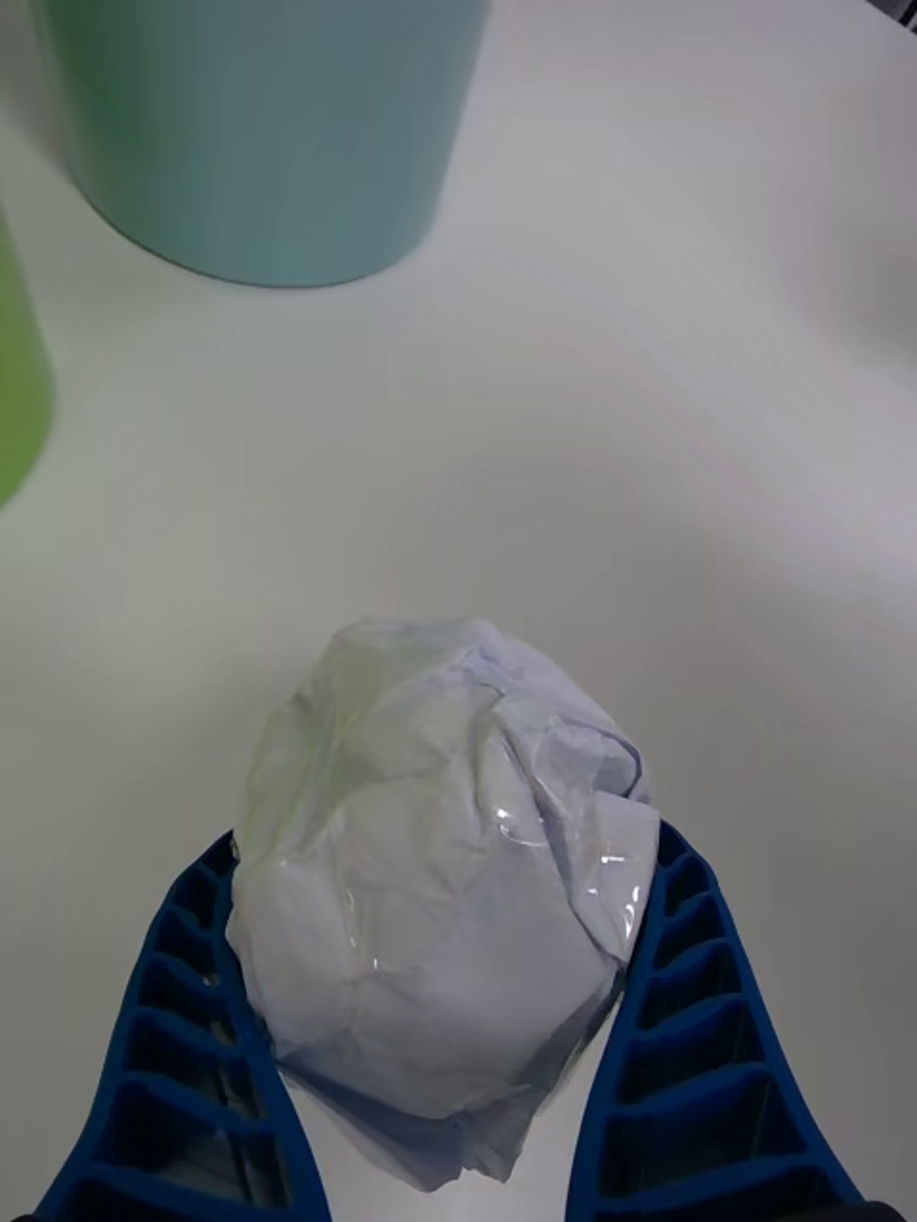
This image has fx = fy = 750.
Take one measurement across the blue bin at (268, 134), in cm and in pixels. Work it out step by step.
Real size ~ 16.3 cm
Edges: (41, 144), (453, 144)
Apparent size = 453 - 41 = 412 px
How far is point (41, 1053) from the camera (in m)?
0.17
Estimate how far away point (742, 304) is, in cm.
35.1
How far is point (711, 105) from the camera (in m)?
0.42
